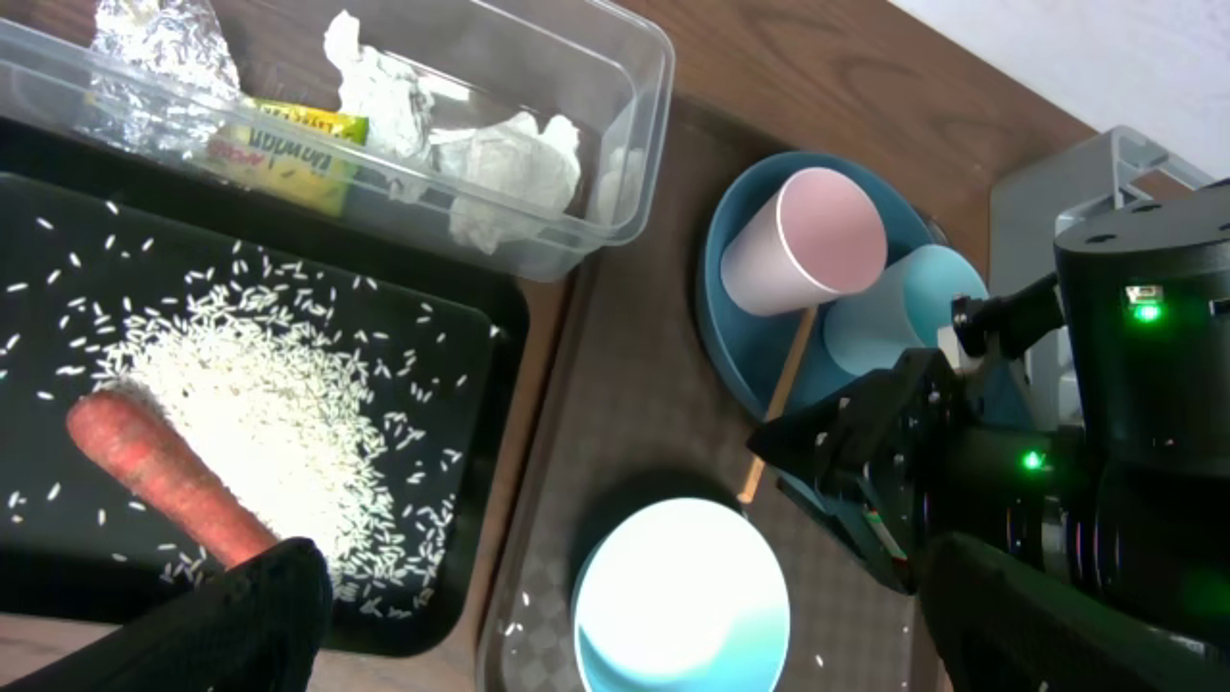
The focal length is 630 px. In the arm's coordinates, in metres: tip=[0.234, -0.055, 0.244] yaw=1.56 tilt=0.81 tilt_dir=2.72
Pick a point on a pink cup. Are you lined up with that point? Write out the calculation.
Pink cup: at (804, 256)
Spot straight below the gripper: (424, 529)
Offset right in the picture ≈ 0.180 m
Offset up in the picture ≈ 0.148 m
Picture right, in the arm's axes = (cos(yaw), sin(yaw)) = (cos(1.56), sin(1.56)) = (0.011, 1.000)
Picture up, in the arm's axes = (-sin(yaw), cos(yaw)) = (-1.000, 0.011)
Move = offset right × picture right + offset up × picture up = 0.180 × (0.011, 1.000) + 0.148 × (-1.000, 0.011) = (-0.146, 0.182) m
Target = tip + move = (0.234, -0.055) + (-0.146, 0.182) = (0.088, 0.127) m
Length of the move = √((-0.146)² + 0.182²) = 0.233 m
Lined up (within 0.02 m)? 0.233 ≥ 0.02, so no
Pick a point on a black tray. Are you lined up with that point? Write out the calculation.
Black tray: at (62, 175)
Spot straight below the gripper: (424, 529)
Offset right in the picture ≈ -0.181 m
Offset up in the picture ≈ 0.160 m
Picture right, in the arm's axes = (cos(yaw), sin(yaw)) = (cos(1.56), sin(1.56)) = (0.011, 1.000)
Picture up, in the arm's axes = (-sin(yaw), cos(yaw)) = (-1.000, 0.011)
Move = offset right × picture right + offset up × picture up = -0.181 × (0.011, 1.000) + 0.160 × (-1.000, 0.011) = (-0.162, -0.179) m
Target = tip + move = (0.234, -0.055) + (-0.162, -0.179) = (0.072, -0.234) m
Length of the move = √((-0.162)² + (-0.179)²) = 0.241 m
Lined up (within 0.02 m)? 0.241 ≥ 0.02, so no
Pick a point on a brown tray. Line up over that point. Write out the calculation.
Brown tray: at (646, 420)
Spot straight below the gripper: (424, 529)
Offset right in the picture ≈ 0.124 m
Offset up in the picture ≈ 0.064 m
Picture right, in the arm's axes = (cos(yaw), sin(yaw)) = (cos(1.56), sin(1.56)) = (0.011, 1.000)
Picture up, in the arm's axes = (-sin(yaw), cos(yaw)) = (-1.000, 0.011)
Move = offset right × picture right + offset up × picture up = 0.124 × (0.011, 1.000) + 0.064 × (-1.000, 0.011) = (-0.063, 0.125) m
Target = tip + move = (0.234, -0.055) + (-0.063, 0.125) = (0.171, 0.070) m
Length of the move = √((-0.063)² + 0.125²) = 0.140 m
Lined up before moving (within 0.02 m)? 0.140 ≥ 0.02, so no
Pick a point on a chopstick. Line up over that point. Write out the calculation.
Chopstick: at (796, 354)
Spot straight below the gripper: (424, 529)
Offset right in the picture ≈ 0.207 m
Offset up in the picture ≈ 0.105 m
Picture right, in the arm's axes = (cos(yaw), sin(yaw)) = (cos(1.56), sin(1.56)) = (0.011, 1.000)
Picture up, in the arm's axes = (-sin(yaw), cos(yaw)) = (-1.000, 0.011)
Move = offset right × picture right + offset up × picture up = 0.207 × (0.011, 1.000) + 0.105 × (-1.000, 0.011) = (-0.103, 0.208) m
Target = tip + move = (0.234, -0.055) + (-0.103, 0.208) = (0.131, 0.153) m
Length of the move = √((-0.103)² + 0.208²) = 0.232 m
Lined up before moving (within 0.02 m)? 0.232 ≥ 0.02, so no
